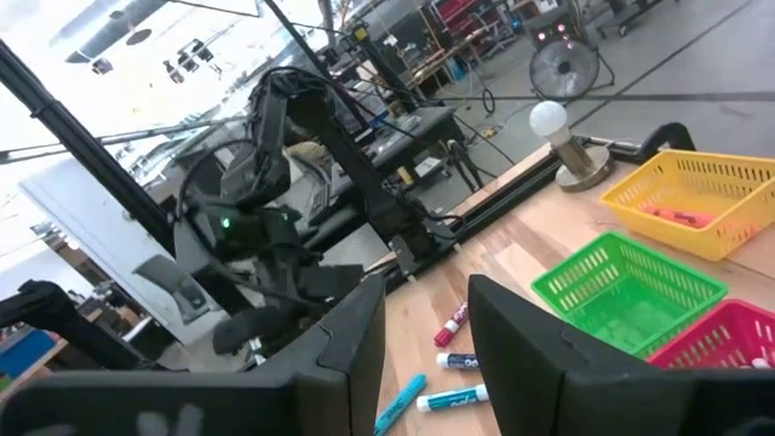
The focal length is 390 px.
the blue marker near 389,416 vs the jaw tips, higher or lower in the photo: lower
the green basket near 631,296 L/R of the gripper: right
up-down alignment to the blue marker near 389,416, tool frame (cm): 35 down
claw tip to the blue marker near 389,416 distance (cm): 44
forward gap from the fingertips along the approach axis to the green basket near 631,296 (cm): 28
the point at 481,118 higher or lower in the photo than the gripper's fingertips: higher
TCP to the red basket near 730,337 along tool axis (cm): 16
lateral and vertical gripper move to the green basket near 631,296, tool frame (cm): 26 right, then 17 down
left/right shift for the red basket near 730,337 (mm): 257 right
